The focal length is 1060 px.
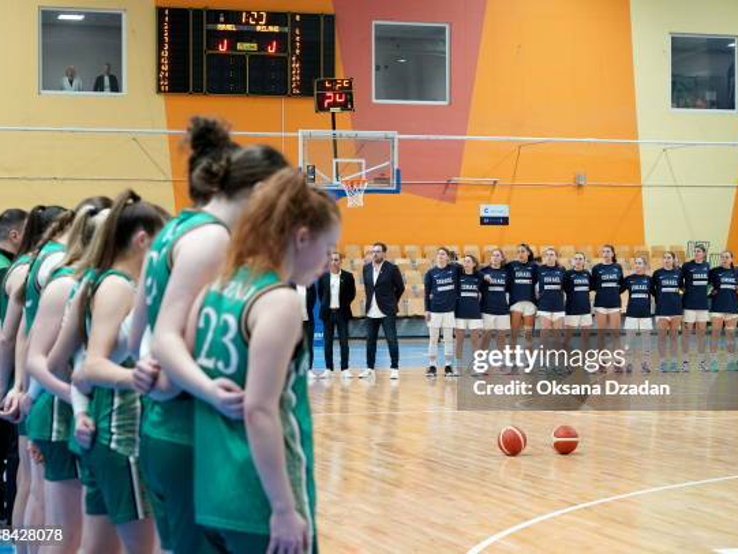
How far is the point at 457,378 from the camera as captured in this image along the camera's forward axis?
15657 mm

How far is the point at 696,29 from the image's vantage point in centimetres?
2346

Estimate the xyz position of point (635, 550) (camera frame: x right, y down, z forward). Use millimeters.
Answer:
(1530, 1573, 6072)

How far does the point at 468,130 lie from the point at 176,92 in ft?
19.9

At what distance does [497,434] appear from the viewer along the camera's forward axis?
10.6 meters

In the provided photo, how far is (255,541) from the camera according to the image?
2.49 meters

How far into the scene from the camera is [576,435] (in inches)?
370

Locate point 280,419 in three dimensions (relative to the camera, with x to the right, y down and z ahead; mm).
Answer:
(-210, 338, 2513)

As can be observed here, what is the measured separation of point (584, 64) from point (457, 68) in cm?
284

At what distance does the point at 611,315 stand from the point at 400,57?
26.1 feet

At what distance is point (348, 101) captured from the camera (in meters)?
18.0

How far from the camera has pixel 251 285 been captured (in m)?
2.47

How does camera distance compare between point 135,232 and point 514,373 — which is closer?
point 135,232

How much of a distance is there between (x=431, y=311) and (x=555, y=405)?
366 cm

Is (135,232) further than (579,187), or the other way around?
(579,187)

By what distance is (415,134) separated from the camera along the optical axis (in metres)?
22.1

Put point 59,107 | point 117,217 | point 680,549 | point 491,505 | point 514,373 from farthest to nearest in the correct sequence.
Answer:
point 59,107
point 514,373
point 491,505
point 680,549
point 117,217

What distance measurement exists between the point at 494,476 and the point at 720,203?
56.1 ft

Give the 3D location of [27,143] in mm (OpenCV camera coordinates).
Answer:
(-6476, -2526, 20190)

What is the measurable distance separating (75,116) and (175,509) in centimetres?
1892

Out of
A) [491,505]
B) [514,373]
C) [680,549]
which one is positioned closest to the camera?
[680,549]

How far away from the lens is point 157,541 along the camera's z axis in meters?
3.69

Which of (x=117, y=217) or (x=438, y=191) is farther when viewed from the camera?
(x=438, y=191)
